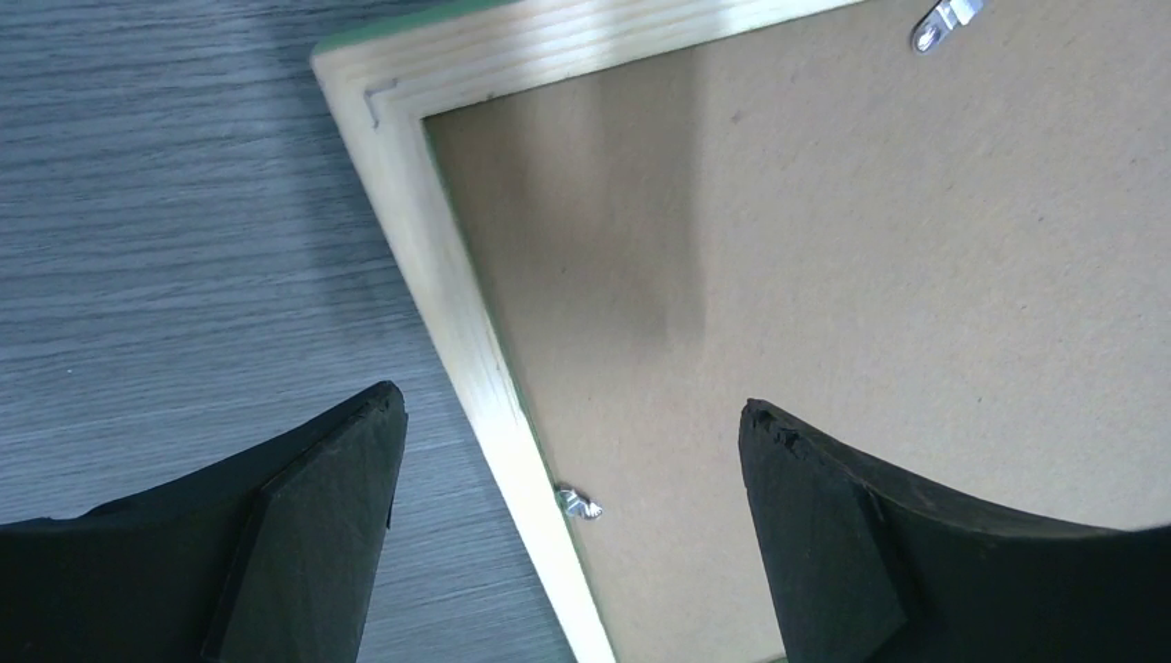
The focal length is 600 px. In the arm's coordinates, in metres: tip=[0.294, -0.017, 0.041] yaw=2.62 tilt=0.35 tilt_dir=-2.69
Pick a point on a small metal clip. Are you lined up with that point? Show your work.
Small metal clip: at (579, 507)
Spot straight below the gripper: (554, 341)
Offset right in the image ~ 0.008 m
Offset up in the image ~ -0.074 m
Image right, in the arm's axes = (cos(yaw), sin(yaw)) = (cos(2.62), sin(2.62)) = (-0.867, 0.498)
Image up, in the arm's axes = (-sin(yaw), cos(yaw)) = (-0.498, -0.867)
Move = offset right * image right + offset up * image up = 0.008 * (-0.867, 0.498) + (-0.074) * (-0.498, -0.867) = (0.030, 0.068) m
Goal = tip + move = (0.294, -0.017) + (0.030, 0.068) = (0.324, 0.051) m
Length of the move = sqrt(0.030**2 + 0.068**2) = 0.074 m
Lined up (within 0.02 m)? 0.074 >= 0.02, so no
